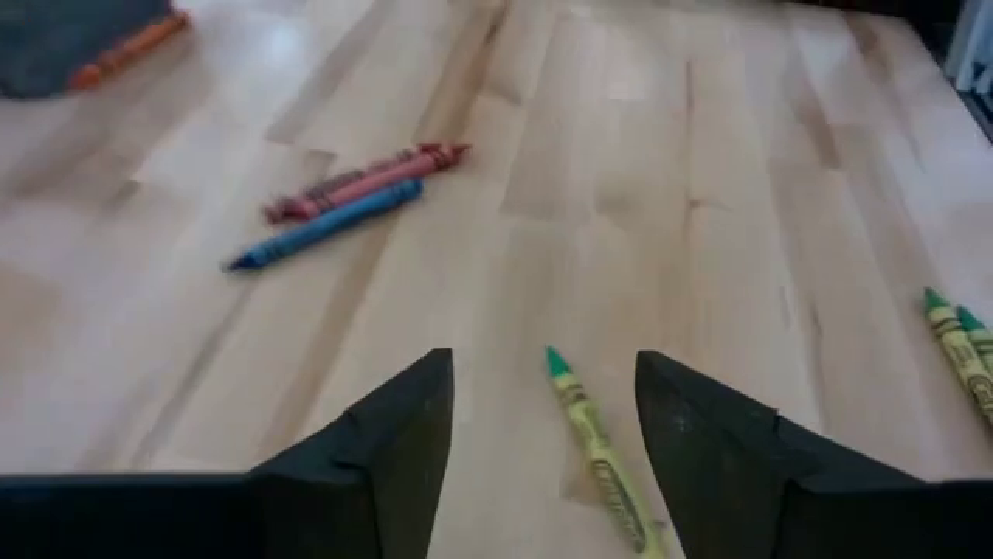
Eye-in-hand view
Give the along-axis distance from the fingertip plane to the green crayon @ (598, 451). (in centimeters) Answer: Approx. 4 cm.
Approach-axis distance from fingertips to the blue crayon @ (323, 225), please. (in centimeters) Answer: The blue crayon @ (323, 225): 11 cm.
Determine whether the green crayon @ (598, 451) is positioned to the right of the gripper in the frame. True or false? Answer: True.
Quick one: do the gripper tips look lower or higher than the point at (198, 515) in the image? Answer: In the image, the gripper tips appear higher than the point at (198, 515).
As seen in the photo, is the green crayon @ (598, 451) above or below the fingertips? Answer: The green crayon @ (598, 451) appears below the fingertips in the photo.
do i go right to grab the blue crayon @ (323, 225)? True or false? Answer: False.
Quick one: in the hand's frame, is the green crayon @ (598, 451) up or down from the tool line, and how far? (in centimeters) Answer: I'd say 5 cm down.
